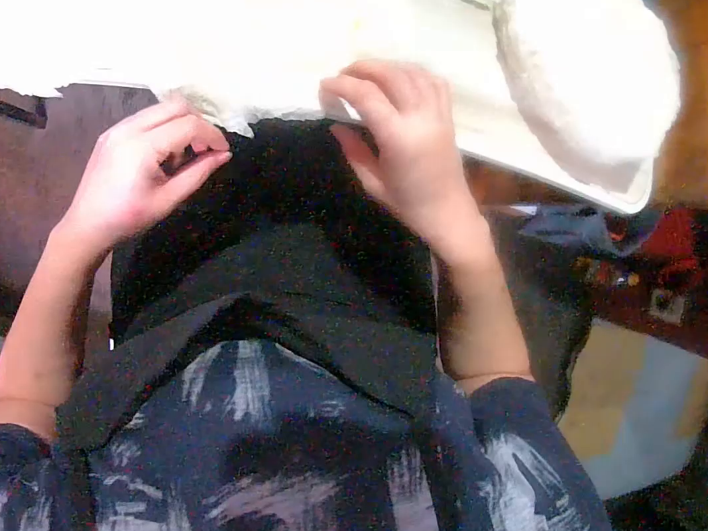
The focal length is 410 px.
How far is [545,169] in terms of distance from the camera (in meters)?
0.329

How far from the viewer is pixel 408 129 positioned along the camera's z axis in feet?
0.787

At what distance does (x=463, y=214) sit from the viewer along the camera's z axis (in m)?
0.280

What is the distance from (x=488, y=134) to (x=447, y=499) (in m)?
0.271

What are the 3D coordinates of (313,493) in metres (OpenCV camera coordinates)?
(-0.017, 0.111, 0.176)

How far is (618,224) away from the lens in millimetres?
684

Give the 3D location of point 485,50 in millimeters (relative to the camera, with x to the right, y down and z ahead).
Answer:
(121, -185, 308)

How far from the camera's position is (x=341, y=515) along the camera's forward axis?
6.65 inches

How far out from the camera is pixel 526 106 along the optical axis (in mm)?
311

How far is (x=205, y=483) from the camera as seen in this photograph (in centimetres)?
16.2

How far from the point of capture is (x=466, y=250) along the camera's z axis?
290 millimetres

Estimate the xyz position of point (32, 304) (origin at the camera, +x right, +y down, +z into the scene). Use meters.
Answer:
(-0.233, 0.031, 0.229)

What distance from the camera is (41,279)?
0.228m
